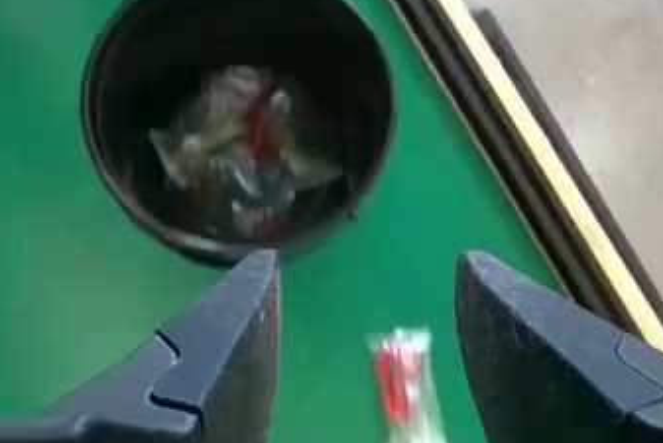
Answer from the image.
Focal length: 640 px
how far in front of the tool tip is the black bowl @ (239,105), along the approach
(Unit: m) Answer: The gripper's remaining advance to be level with the black bowl @ (239,105) is 0.289 metres.
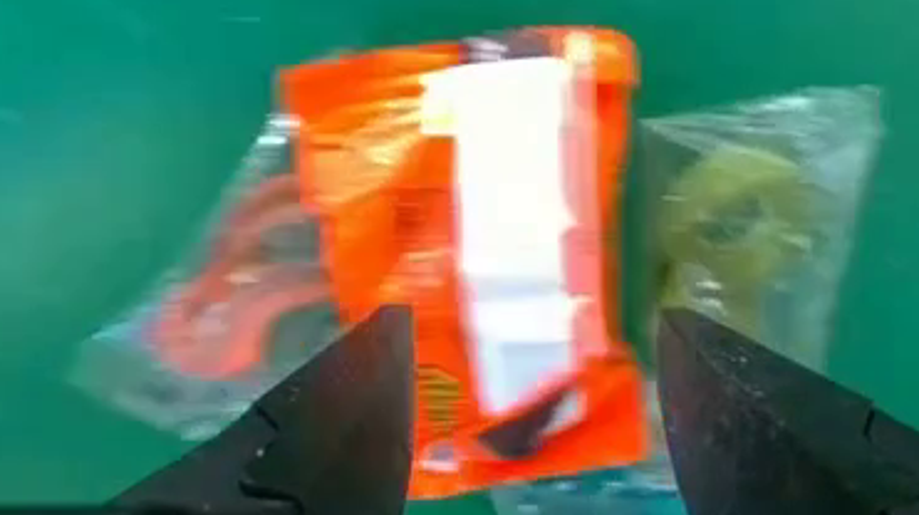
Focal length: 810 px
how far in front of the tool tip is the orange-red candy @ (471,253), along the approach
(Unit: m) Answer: The gripper's remaining advance to be level with the orange-red candy @ (471,253) is 0.012 metres.
